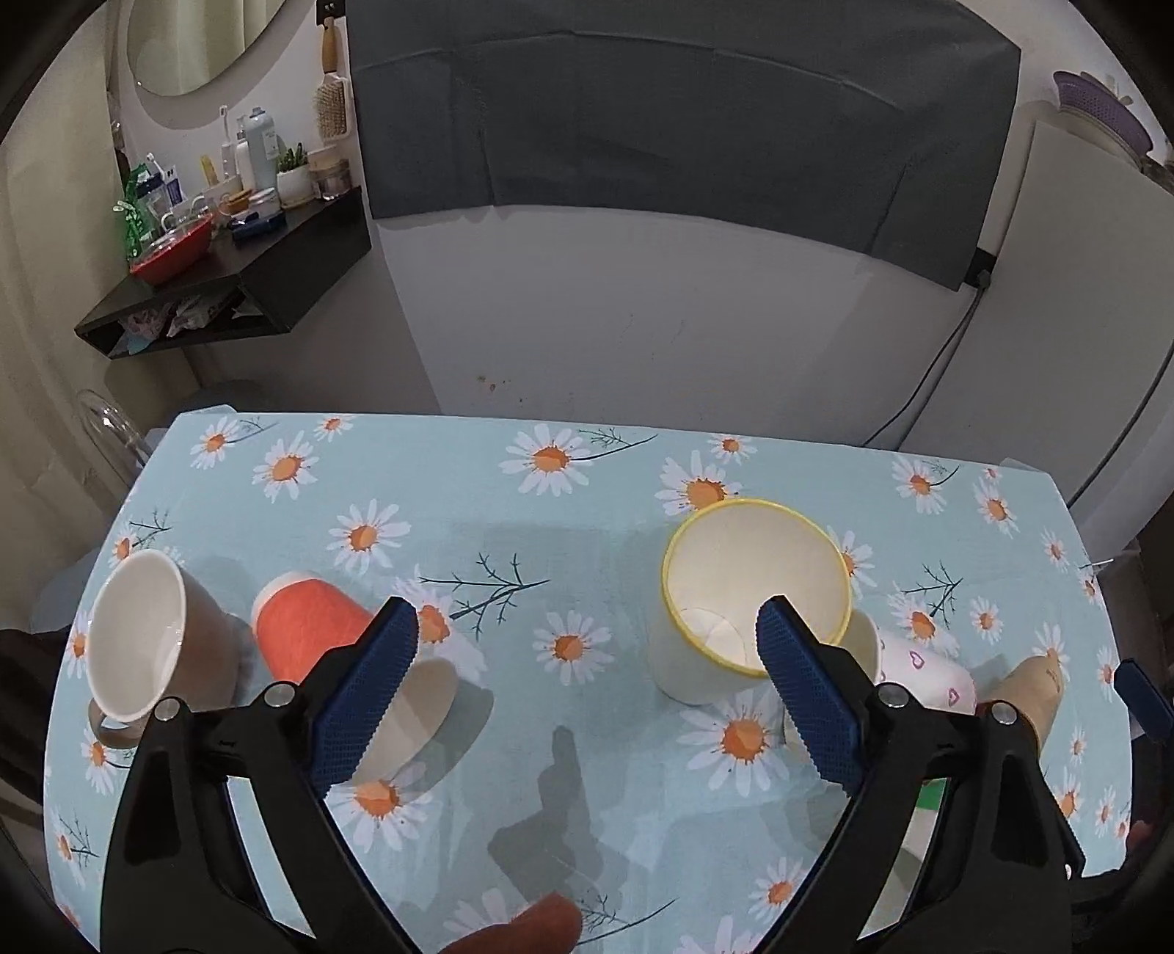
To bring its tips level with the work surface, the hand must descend 10 centimetres.
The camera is 23 centimetres above the work surface.
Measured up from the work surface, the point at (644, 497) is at 0 centimetres.
